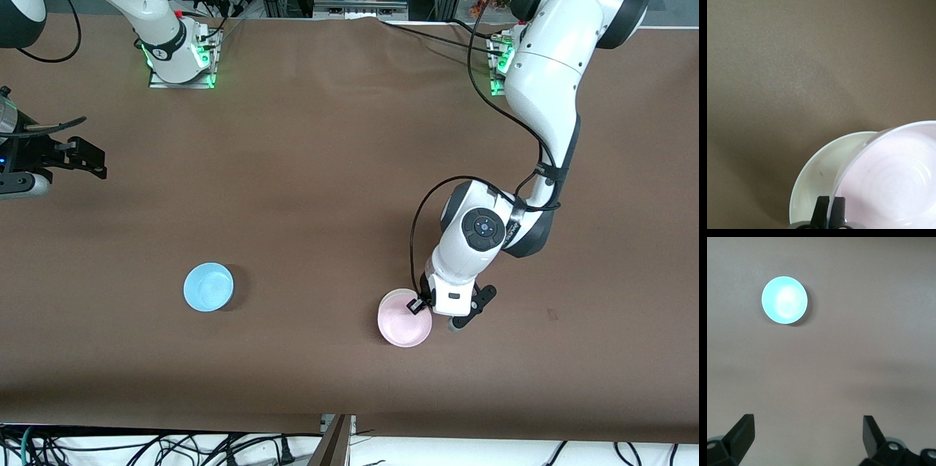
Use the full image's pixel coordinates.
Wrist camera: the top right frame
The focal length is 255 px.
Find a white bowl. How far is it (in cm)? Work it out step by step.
Location: (821, 168)
Edges: (789, 220), (852, 133)
Size in pixels = √((852 − 789)² + (220 − 133)²) = 107 px
Physical size ≈ 9.3 cm
Distance = focal length × physical size ÷ size in pixels = 255 × 9.3 ÷ 107 = 22.2 cm
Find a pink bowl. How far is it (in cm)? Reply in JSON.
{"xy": [929, 194], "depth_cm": 19.5}
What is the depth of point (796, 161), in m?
0.226
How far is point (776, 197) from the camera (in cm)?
22.4
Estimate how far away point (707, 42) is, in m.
0.203
